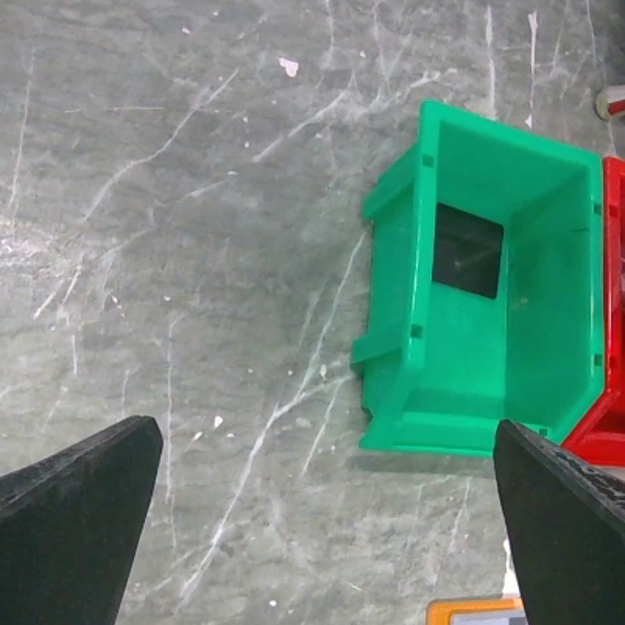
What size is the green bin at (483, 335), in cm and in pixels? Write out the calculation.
Real size ≈ 18.4 cm
Edge pixels: (473, 454), (493, 122)
Size in pixels = sqrt((493 - 473)^2 + (454 - 122)^2) = 333 px
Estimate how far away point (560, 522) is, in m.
0.10
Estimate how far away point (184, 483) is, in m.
0.32
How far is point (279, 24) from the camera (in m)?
0.38
